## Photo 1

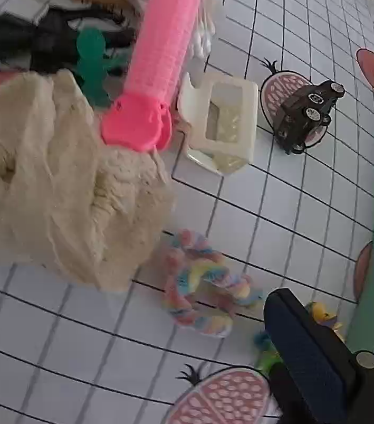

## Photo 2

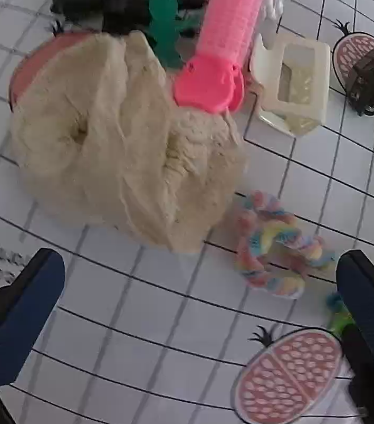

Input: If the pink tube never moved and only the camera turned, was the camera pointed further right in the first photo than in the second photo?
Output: yes
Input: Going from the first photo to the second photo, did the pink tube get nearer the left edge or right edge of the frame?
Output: right edge
